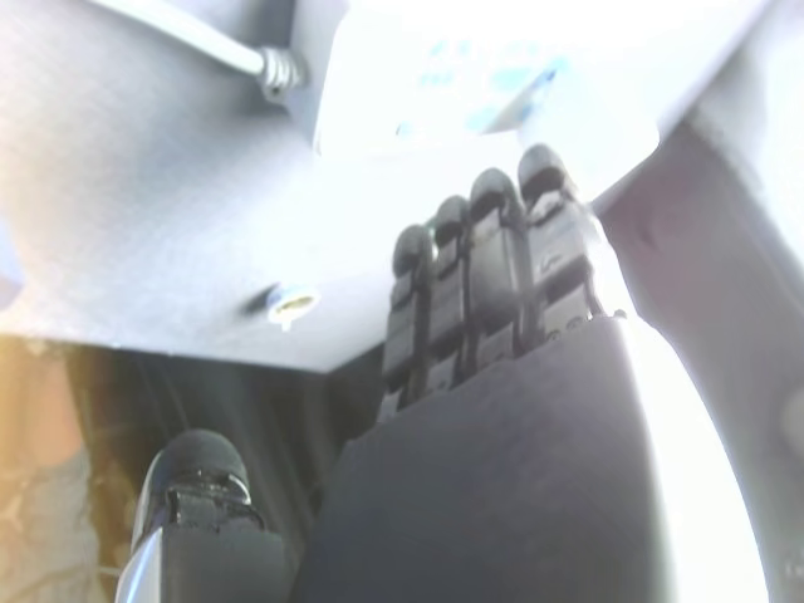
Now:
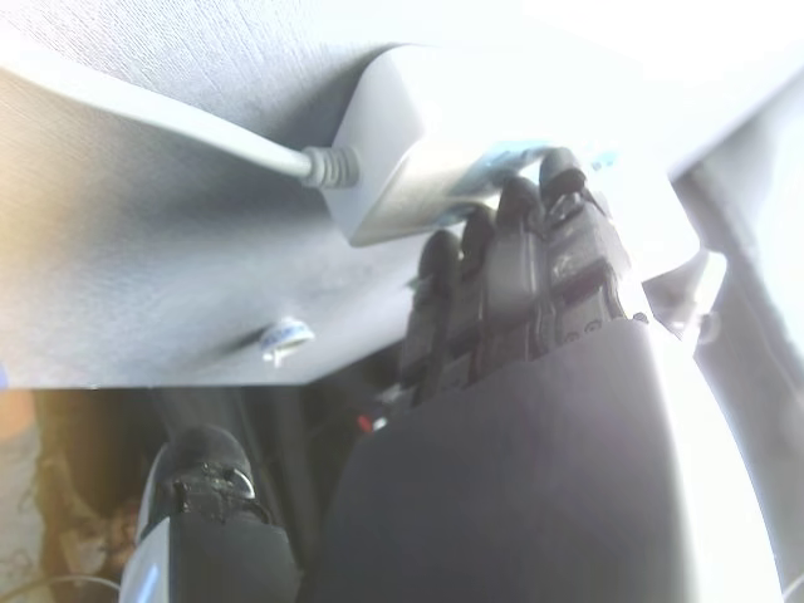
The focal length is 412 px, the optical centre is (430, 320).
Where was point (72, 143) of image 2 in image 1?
[60, 48]
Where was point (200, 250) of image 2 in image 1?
[190, 181]
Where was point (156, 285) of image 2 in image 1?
[156, 222]
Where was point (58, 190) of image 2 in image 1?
[54, 99]
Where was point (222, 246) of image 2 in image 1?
[210, 178]
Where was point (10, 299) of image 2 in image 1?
[26, 225]
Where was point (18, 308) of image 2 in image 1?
[34, 236]
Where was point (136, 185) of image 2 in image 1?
[120, 98]
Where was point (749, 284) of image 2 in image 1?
[761, 226]
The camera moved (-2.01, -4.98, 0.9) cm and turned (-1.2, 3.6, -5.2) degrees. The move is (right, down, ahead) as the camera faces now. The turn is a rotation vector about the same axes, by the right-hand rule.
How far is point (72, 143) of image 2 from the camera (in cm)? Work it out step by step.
In image 1: (60, 48)
Lens distortion: too large to triangulate
Depth ~ 10.2 cm
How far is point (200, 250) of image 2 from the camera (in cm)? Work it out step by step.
In image 1: (190, 181)
Lens distortion: small
Without the rotation = (190, 181) rotated by (1.2, -3.6, 5.2) degrees = (167, 142)
Disparity in y = 142 - 250 = -108 px
Pixels from centre = 142 - 320 = -178 px
Depth = (focal length * move down - pixels from centre * move ahead) / disparity = (412 * (-4.98) - (-178) * 0.9) / (-108) = (-2051.76 - (-160.2)) / (-108) = -1891.56 / (-108) = 17.5 cm
